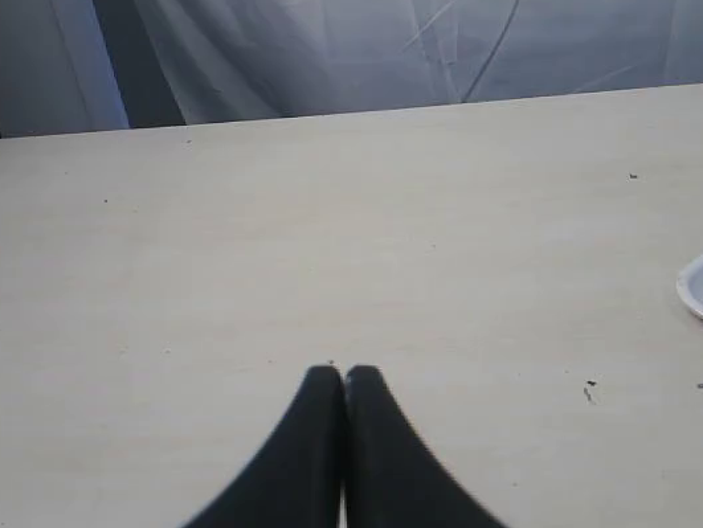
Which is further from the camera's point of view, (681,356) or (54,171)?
(54,171)

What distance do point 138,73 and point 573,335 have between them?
75.5 cm

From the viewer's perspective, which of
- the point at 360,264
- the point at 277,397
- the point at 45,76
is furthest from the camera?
the point at 45,76

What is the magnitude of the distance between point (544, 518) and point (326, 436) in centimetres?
23.1

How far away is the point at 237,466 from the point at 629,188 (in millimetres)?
358

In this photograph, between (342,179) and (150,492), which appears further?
(342,179)

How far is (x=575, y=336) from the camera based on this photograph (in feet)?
1.23

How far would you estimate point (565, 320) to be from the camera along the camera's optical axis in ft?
1.27

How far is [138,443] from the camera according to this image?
0.34 metres

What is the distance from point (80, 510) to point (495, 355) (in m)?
0.22

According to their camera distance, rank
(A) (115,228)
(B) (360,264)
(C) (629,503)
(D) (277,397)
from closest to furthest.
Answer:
1. (C) (629,503)
2. (D) (277,397)
3. (B) (360,264)
4. (A) (115,228)

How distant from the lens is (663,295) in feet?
1.31

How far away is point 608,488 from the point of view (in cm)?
29.6

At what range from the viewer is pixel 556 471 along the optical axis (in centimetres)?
30.5

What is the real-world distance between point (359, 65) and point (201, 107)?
251mm

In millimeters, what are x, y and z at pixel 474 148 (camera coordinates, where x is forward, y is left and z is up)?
(578, -109, 102)

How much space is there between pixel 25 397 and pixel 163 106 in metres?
0.65

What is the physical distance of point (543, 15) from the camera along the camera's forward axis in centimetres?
74.8

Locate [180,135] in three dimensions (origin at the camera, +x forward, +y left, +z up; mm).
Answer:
(652, 173, 130)

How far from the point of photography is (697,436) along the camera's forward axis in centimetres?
31.6

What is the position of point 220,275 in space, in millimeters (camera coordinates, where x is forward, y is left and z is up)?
(447, 90, -8)

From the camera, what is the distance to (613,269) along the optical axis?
423 millimetres

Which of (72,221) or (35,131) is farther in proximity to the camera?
(35,131)
